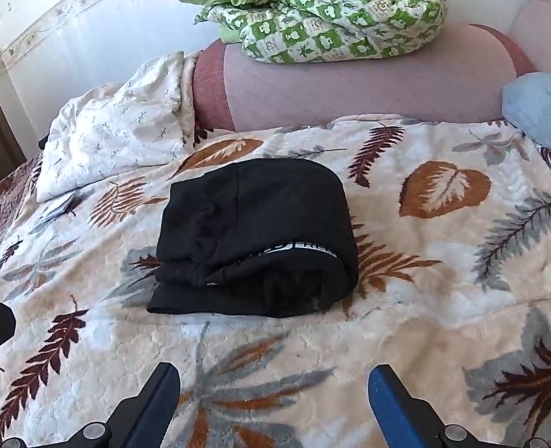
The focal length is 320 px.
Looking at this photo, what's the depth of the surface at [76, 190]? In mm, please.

576 mm

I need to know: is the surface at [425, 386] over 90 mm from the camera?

yes

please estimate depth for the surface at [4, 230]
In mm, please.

557 mm

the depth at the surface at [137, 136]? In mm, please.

549 mm

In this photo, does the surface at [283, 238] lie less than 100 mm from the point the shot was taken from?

no

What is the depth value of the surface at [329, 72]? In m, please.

0.552 m

